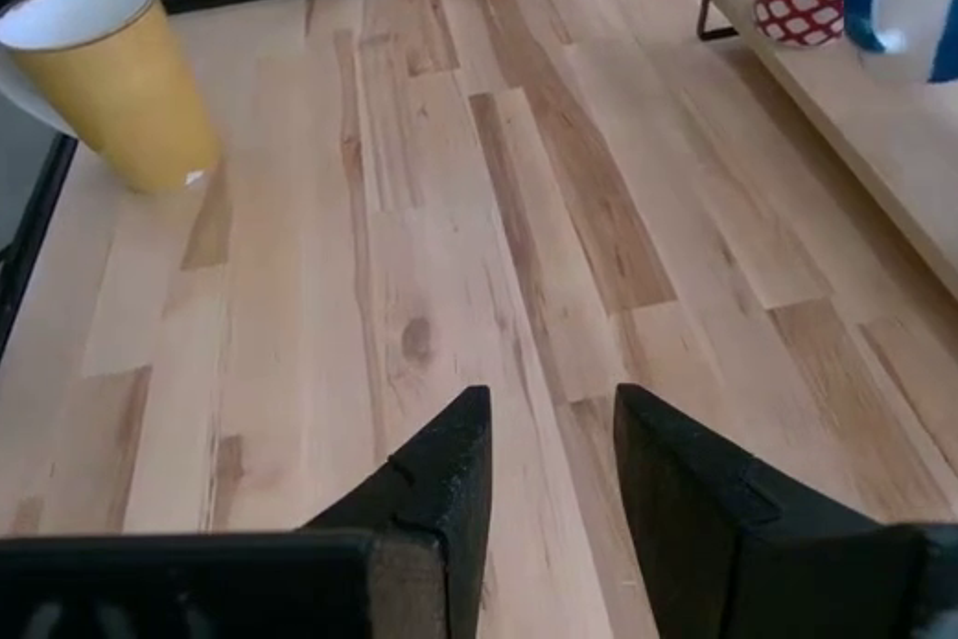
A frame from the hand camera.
<question>Determine whether the gripper lies to the right or left of the blue mug @ (929,23) in image coordinates. Format: JSON</question>
<answer>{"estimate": "left"}</answer>
<question>I need the blue mug @ (929,23) at the cream mug @ (78,52). Do I move it left or right in the picture? Format: JSON</question>
<answer>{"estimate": "left"}</answer>
<question>With a forward move of 60 cm, do the fingertips end up short of where they'd be level with the cream mug @ (78,52)? Format: JSON</question>
<answer>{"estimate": false}</answer>
<question>Which vertical direction in image space decreases the gripper's distance from the cream mug @ (78,52)? Format: JSON</question>
<answer>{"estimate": "up"}</answer>
